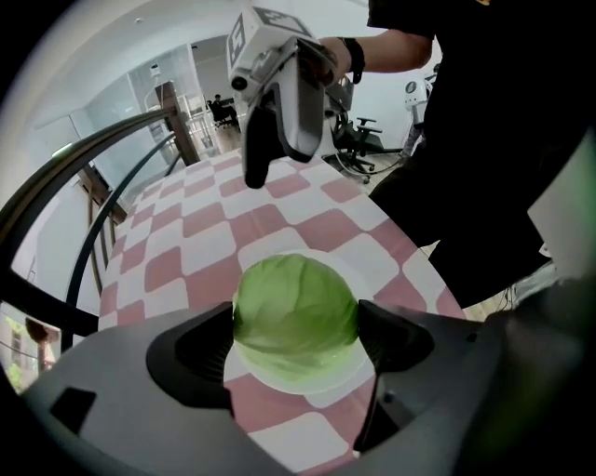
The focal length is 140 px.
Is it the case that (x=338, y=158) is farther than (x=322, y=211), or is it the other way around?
(x=338, y=158)

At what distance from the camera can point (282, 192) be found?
257 millimetres

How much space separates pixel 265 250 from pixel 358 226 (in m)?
0.141

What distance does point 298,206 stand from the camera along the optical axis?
0.234m

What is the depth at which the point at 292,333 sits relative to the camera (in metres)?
0.073

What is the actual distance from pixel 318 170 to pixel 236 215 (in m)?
0.204

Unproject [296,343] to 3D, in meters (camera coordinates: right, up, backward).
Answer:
(0.000, -0.064, -0.071)

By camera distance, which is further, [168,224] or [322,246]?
[168,224]

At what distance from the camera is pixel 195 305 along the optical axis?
0.141m

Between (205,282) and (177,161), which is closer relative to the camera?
(205,282)

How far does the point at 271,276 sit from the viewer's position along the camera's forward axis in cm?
9.3

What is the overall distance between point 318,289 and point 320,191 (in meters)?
0.211

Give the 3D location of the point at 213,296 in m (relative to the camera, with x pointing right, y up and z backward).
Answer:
(-0.102, -0.073, -0.149)

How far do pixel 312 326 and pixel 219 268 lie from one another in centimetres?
14.9

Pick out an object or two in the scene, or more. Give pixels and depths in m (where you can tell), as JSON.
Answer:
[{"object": "white dish", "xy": [317, 384]}, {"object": "cabbage", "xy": [293, 295], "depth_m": 0.082}]

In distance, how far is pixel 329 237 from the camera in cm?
19.5

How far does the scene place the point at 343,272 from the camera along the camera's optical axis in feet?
0.517

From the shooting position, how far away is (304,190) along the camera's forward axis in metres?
0.260
